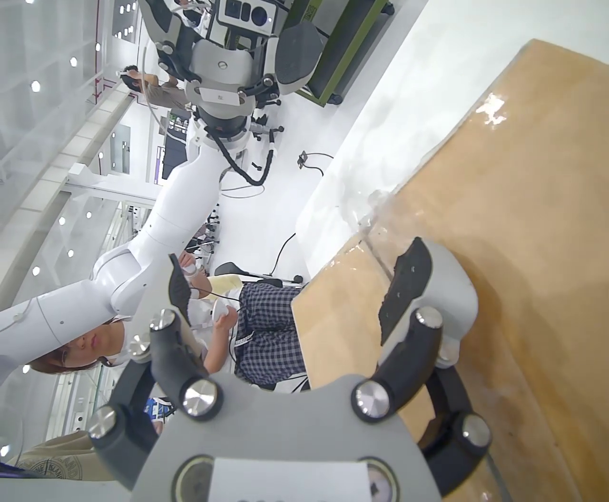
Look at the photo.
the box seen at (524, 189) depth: 8 cm
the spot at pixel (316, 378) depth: 18 cm
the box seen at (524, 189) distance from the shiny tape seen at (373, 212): 8 cm
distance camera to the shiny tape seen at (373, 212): 15 cm
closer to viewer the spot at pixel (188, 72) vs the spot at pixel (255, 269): The spot at pixel (188, 72)
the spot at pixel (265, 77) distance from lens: 19 cm
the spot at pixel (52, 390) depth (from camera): 308 cm
